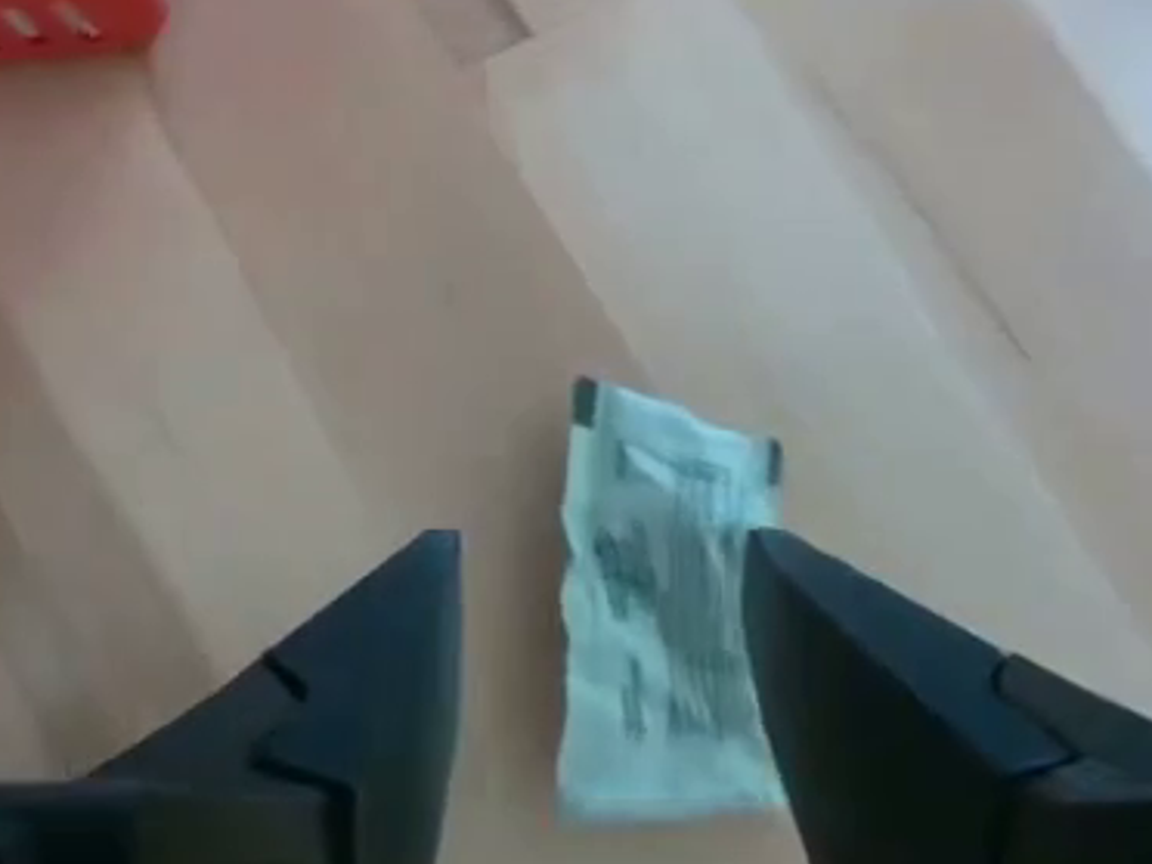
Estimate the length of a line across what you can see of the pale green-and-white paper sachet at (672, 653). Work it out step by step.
True span ≈ 5.4 cm
Edge pixels: (672, 404), (672, 819)
Apparent span = 819 − 404 = 415 px
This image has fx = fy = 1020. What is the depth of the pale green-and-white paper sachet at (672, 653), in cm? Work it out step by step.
Distance from the camera = focal length × true span / apparent span = 1020 × 5.4 / 415 = 13.3 cm
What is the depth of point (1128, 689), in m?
0.14
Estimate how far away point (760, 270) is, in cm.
15.1
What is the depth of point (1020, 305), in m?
0.15
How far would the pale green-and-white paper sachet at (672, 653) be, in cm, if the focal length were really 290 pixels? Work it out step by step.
Distance from the camera = focal length × true span / apparent span = 290 × 5.4 / 415 = 3.8 cm
